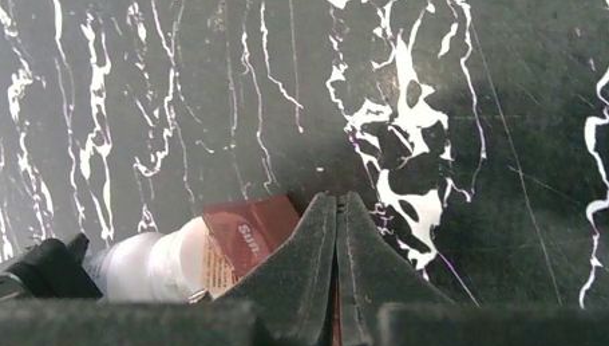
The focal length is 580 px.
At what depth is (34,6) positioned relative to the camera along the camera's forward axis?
1.231 feet

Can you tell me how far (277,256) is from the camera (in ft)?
0.334

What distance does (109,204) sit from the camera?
38.3 cm

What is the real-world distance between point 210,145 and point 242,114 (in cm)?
3.2

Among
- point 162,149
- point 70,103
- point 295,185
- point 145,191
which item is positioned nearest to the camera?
point 295,185

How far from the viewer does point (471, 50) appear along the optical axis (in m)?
0.170

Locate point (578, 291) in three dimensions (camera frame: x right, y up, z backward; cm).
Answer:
(8.2, -3.5, -17.1)

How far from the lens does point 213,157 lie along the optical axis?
0.284 meters

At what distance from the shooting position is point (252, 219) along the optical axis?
0.762 feet

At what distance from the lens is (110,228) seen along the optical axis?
394mm

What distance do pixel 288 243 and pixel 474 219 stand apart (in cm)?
10.0

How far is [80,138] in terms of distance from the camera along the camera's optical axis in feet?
1.259

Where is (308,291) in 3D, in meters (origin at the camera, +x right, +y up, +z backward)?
(0.001, -0.017, -0.086)

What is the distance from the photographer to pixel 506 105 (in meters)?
0.168

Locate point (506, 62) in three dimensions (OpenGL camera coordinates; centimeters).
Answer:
(5.9, 3.2, -16.4)

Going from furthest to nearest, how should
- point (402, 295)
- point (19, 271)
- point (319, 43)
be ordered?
1. point (319, 43)
2. point (19, 271)
3. point (402, 295)

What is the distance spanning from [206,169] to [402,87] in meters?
0.130

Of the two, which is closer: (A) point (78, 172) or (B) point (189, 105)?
(B) point (189, 105)

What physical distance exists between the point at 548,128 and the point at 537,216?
28 mm

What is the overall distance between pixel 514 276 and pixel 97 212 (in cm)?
29.8

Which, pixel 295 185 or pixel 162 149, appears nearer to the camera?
pixel 295 185

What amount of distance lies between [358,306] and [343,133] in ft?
0.472
